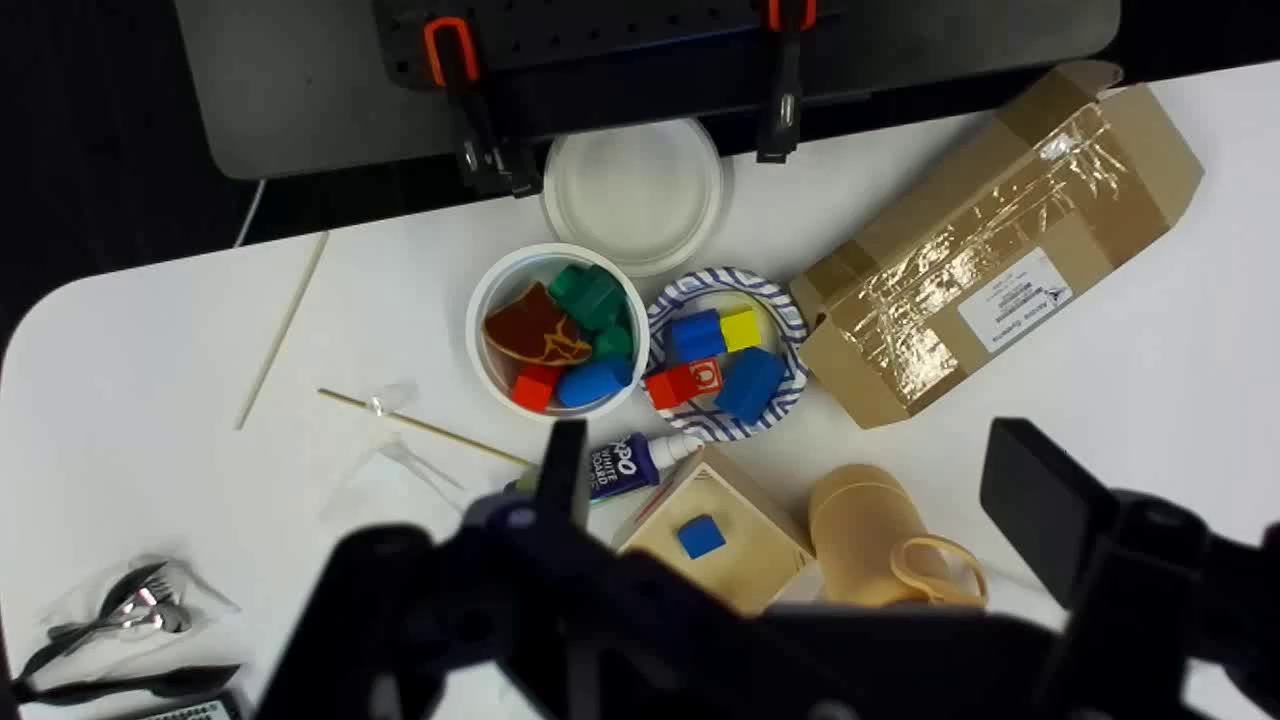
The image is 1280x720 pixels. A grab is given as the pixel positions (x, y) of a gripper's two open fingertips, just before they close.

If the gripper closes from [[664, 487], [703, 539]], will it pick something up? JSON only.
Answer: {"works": false, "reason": "finger_hits_object"}

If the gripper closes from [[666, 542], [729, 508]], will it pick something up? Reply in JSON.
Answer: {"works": true}

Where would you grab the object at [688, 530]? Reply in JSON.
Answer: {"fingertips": [[678, 505], [713, 559]]}

